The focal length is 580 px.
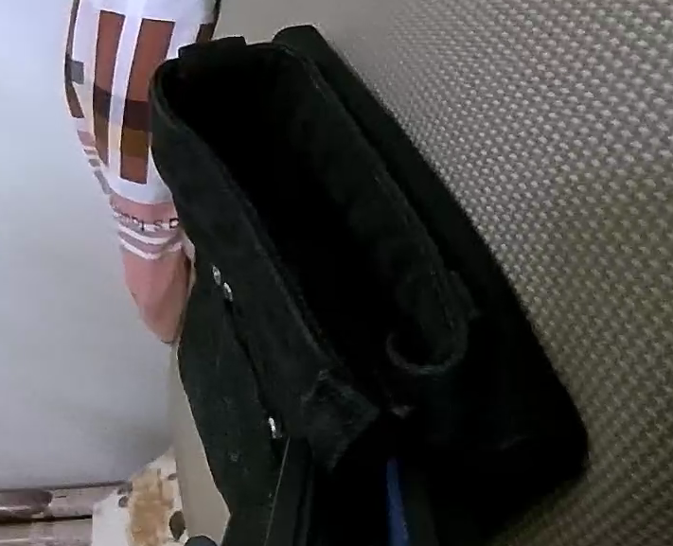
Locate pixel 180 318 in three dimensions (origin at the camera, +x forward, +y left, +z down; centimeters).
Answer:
(78.8, 21.6, 6.1)

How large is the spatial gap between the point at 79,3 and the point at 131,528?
0.91m

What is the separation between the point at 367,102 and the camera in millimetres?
195

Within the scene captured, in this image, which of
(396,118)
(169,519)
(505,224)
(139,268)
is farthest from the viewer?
(169,519)

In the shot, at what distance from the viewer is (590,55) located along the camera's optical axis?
11.4cm

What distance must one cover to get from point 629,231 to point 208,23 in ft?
1.56

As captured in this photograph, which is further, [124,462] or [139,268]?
[124,462]

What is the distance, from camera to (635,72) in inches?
4.03

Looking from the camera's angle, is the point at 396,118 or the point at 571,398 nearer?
the point at 571,398

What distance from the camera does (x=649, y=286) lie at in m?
0.10

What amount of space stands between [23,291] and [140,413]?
0.45m

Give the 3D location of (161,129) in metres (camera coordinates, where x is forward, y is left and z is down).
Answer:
(0.180, 0.057, -0.047)

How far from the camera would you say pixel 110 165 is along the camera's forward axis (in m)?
0.58

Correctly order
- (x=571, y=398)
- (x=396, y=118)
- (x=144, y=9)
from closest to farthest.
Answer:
(x=571, y=398) → (x=396, y=118) → (x=144, y=9)

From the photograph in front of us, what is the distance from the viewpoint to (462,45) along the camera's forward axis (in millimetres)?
158

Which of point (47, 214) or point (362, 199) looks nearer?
point (362, 199)

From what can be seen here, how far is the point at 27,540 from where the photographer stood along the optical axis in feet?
3.79

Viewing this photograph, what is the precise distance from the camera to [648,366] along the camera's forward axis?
0.336ft

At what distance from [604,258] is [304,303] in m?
0.07

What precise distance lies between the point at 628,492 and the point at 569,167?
0.237 ft

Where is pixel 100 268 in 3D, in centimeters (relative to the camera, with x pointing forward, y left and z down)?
(91.5, 39.1, -1.1)

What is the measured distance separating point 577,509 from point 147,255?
1.936ft

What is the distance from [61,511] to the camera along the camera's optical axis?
1.25 m
